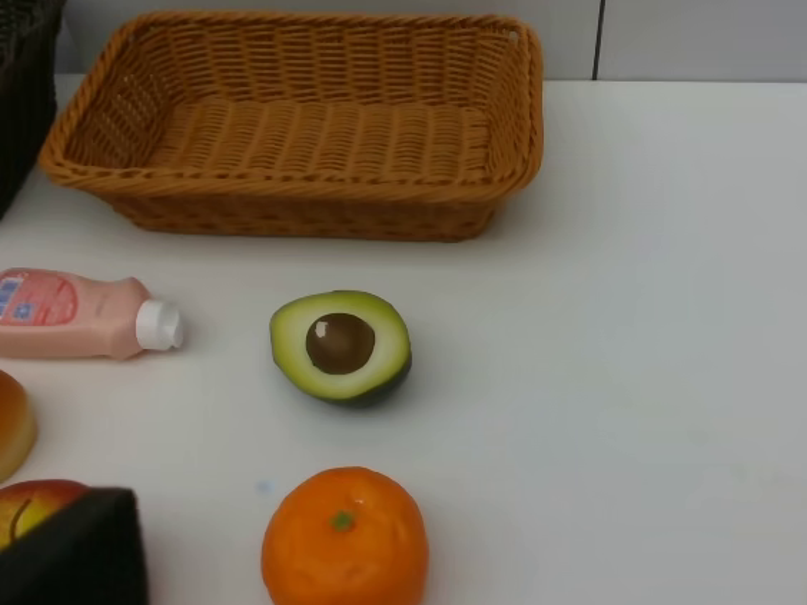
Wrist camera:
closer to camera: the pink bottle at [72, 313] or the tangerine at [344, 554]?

Going with the tangerine.

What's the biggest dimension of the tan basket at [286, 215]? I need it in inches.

Roughly 11.6 in.

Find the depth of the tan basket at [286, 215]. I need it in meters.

About 0.520 m from the camera.

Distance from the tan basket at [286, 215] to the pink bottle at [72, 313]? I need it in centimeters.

They're about 13.1 cm apart.

